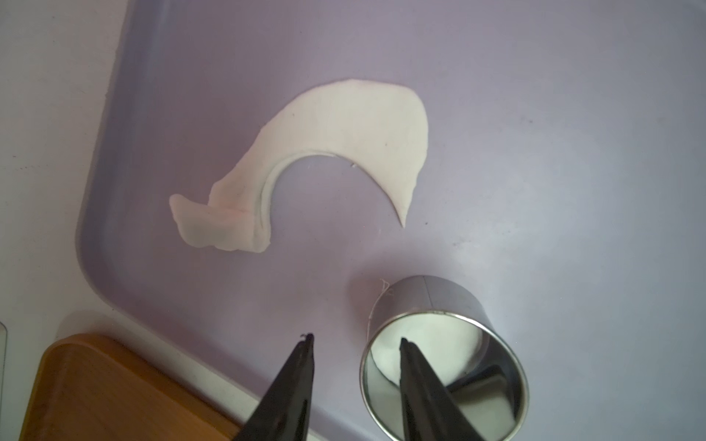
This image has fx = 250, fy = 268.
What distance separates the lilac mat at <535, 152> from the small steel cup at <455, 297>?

7.2 cm

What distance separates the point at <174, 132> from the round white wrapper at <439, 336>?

18.1 cm

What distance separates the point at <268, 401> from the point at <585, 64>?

16.5 cm

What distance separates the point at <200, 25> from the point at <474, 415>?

22.6 cm

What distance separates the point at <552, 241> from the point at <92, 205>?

26.1 cm

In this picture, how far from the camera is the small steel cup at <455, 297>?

11.3 cm

